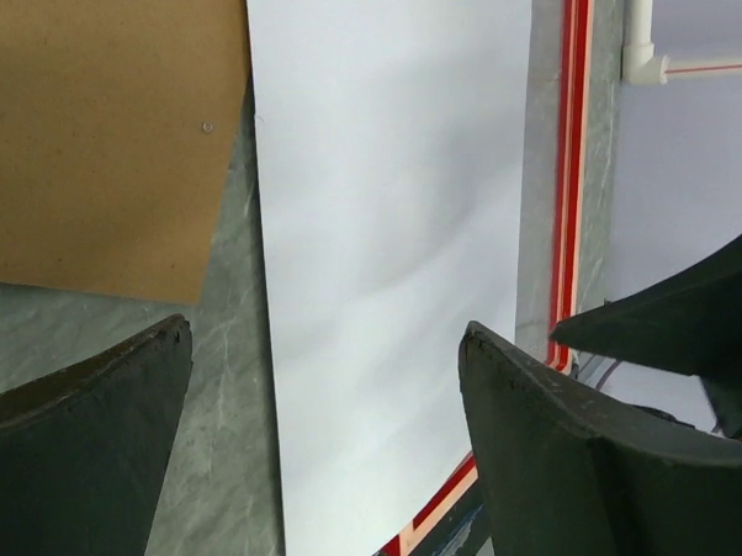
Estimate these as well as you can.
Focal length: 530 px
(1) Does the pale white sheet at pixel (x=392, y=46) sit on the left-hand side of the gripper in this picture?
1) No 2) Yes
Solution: 1)
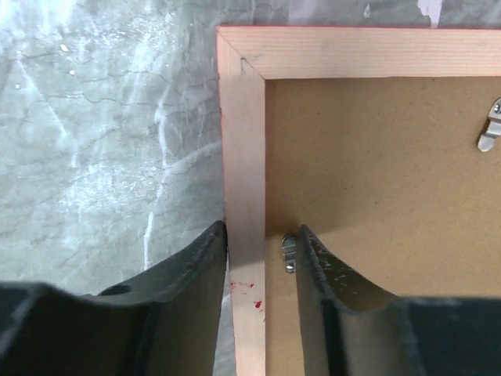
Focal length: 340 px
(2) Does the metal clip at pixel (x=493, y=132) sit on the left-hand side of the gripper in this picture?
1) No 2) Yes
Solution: 1)
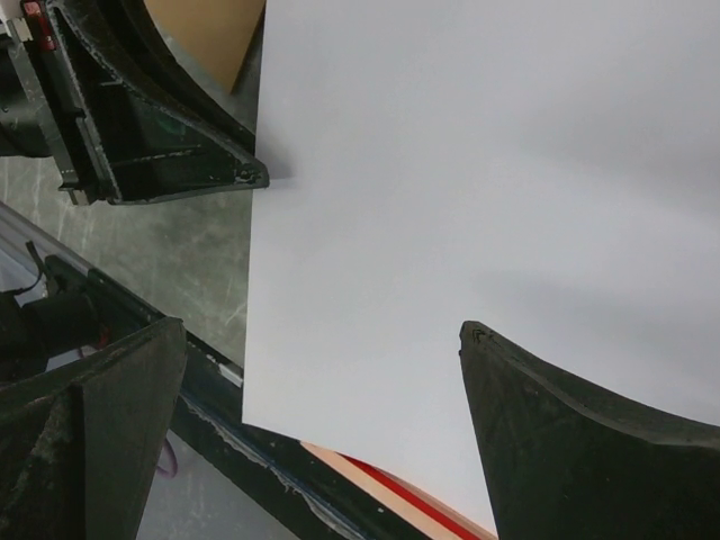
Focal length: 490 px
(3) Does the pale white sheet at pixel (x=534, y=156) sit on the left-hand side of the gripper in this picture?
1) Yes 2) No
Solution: 2)
